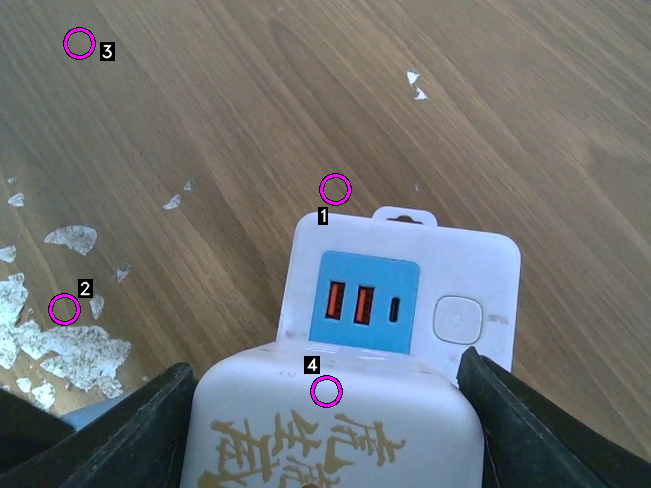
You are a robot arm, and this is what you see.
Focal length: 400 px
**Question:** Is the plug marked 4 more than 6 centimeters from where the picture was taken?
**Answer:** yes

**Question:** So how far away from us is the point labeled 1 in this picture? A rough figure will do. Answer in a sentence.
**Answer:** The scene depth at the point labeled 1 is 18 centimeters.

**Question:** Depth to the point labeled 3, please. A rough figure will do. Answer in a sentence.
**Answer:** The distance from the camera to the point labeled 3 is 21 centimeters.

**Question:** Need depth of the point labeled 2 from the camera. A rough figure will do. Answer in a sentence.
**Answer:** The z-distance from the camera to the point labeled 2 is 18 centimeters.

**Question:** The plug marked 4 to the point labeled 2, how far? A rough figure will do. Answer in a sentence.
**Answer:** The distance from the plug marked 4 to the point labeled 2 is 16 centimeters.

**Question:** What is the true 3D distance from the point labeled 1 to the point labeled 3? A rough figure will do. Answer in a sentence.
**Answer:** The point labeled 1 and the point labeled 3 sit about 16 centimeters from each other.

